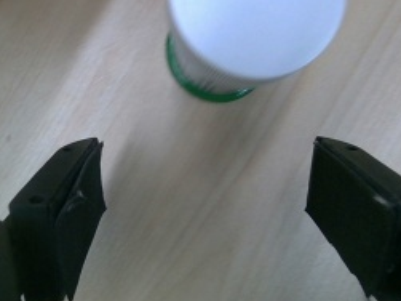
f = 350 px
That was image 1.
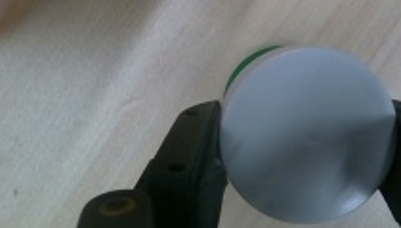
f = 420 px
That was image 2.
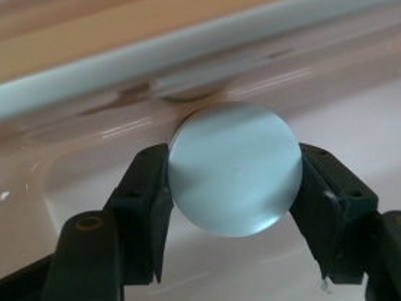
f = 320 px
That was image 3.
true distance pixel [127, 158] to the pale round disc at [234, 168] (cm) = 8
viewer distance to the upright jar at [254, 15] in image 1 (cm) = 8
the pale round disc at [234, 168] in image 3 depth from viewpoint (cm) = 9
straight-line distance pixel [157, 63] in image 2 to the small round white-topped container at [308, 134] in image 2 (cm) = 7
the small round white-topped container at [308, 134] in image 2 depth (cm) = 9
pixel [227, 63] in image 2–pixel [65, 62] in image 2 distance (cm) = 5
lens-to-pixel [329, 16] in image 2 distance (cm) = 14
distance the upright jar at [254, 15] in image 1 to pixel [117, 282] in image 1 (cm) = 11
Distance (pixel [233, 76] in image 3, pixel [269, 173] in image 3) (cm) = 7
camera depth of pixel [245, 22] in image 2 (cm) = 14
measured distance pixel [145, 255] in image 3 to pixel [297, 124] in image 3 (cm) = 11
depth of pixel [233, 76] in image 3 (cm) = 14
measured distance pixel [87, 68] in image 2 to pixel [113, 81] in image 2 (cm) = 1
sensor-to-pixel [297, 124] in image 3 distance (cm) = 16
